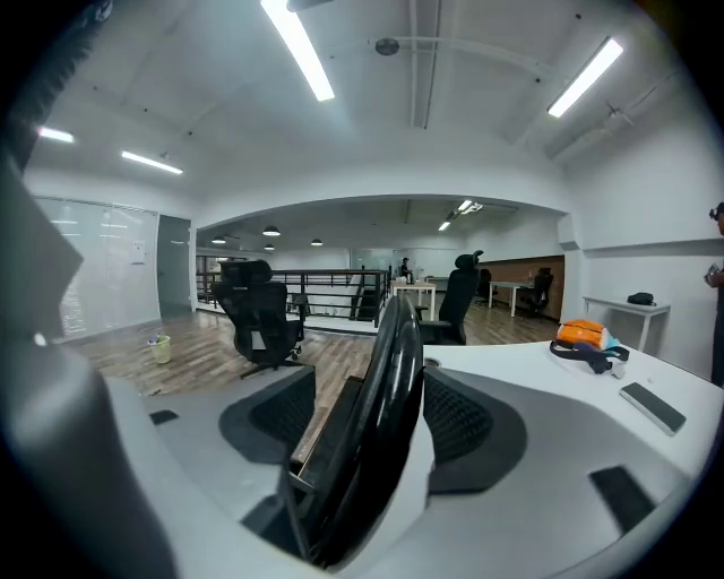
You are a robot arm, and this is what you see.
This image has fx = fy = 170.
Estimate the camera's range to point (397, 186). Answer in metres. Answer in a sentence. Measured from the camera, point (397, 186) is 2.37 m away.
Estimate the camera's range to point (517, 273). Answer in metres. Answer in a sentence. Measured from the camera, point (517, 273) is 3.48 m away.
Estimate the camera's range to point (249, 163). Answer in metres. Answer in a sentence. Measured from the camera, point (249, 163) is 2.78 m away.
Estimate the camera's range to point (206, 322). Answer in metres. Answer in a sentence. Measured from the camera, point (206, 322) is 2.80 m away.
